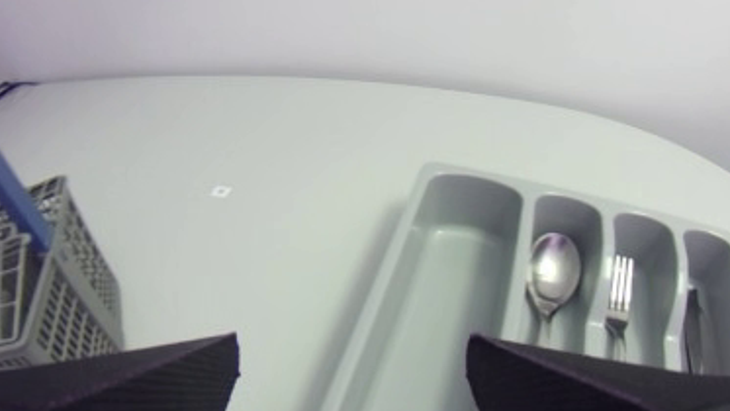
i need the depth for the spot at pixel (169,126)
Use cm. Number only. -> 54.7
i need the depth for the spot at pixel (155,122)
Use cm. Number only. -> 55.9
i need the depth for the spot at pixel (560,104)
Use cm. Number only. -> 56.8
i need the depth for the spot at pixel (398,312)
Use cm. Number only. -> 30.8
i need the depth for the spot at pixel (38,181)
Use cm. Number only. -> 48.0
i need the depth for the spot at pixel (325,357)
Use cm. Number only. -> 29.3
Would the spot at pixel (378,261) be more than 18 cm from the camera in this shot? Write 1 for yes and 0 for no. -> 1
